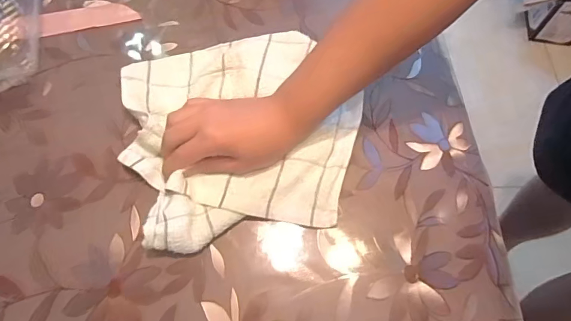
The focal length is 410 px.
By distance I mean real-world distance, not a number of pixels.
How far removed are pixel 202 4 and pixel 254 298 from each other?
1.310 ft

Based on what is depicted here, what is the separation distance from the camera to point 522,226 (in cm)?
100.4

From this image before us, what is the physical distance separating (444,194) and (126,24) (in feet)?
1.531

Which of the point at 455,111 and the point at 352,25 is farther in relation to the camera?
the point at 455,111

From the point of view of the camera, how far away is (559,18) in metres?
1.461

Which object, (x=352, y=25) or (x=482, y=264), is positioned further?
(x=482, y=264)

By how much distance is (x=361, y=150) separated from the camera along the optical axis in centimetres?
49.3

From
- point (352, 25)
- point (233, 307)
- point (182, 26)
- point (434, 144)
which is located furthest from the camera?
point (182, 26)

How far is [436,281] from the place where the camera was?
1.428 ft

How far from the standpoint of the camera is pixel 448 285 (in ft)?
1.422

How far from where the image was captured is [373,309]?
1.390 feet

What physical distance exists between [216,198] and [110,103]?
19.0 centimetres

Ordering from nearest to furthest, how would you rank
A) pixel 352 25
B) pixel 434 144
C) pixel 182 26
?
pixel 352 25
pixel 434 144
pixel 182 26

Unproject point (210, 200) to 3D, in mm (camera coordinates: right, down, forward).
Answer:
(-83, 44, 456)

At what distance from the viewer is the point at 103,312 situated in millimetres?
418

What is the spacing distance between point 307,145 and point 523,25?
1461 mm

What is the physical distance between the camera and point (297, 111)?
1.385ft

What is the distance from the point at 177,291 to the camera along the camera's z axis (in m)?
0.427

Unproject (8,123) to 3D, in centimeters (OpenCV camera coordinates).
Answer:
(-34.0, -4.6, 50.2)

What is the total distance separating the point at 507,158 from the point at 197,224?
128.4cm

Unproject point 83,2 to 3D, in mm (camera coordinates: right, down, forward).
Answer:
(-289, -226, 580)

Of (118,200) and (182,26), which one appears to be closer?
(118,200)

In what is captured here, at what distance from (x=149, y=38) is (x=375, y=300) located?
1.407ft
